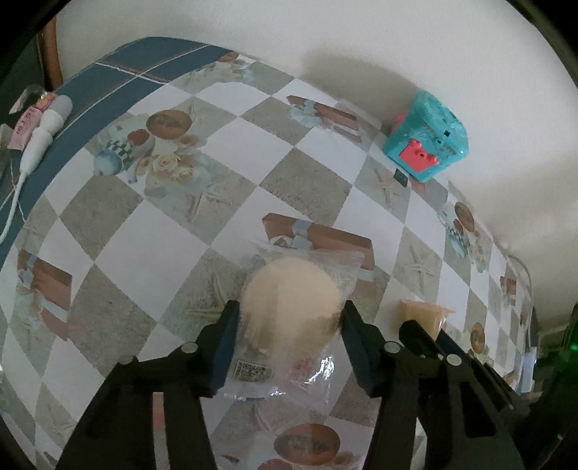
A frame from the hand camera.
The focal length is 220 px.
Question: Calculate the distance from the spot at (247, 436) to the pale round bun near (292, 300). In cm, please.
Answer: 10.1

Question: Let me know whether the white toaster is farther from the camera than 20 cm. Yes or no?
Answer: Not found.

